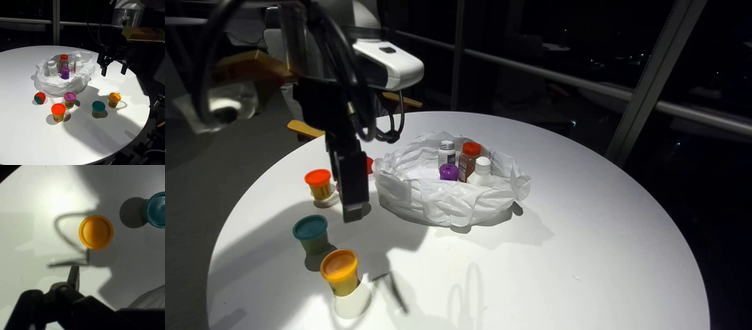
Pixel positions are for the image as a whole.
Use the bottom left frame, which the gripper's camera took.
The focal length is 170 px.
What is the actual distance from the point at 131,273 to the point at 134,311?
0.230m

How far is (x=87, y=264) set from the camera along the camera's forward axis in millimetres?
313

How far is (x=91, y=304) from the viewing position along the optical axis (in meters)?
0.091

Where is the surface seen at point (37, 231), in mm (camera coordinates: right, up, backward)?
(-78, 28, -304)

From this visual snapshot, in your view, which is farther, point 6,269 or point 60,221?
point 6,269

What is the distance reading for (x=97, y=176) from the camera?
0.915ft

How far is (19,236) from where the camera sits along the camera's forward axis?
1.009 ft

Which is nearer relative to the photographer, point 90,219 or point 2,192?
point 90,219

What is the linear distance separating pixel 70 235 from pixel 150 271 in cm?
16.4

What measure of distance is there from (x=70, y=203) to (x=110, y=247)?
0.105 meters

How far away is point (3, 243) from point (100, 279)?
0.614 ft

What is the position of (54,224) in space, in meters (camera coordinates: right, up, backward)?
(-0.048, 0.040, -0.300)

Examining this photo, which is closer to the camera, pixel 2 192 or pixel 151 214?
pixel 151 214

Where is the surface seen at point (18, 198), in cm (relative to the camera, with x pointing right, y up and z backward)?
(-10.7, 8.3, -29.3)

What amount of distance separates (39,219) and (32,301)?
21.8cm

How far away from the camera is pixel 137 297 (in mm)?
322

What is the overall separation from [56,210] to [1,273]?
157 mm

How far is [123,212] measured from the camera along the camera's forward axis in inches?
11.38

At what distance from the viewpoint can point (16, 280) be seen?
0.326 m

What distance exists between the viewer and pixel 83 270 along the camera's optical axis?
0.316m

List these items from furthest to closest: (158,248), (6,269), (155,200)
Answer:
(6,269) > (158,248) > (155,200)

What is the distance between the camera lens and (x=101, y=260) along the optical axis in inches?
12.20

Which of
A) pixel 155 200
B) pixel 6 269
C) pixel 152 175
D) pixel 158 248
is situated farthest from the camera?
pixel 6 269
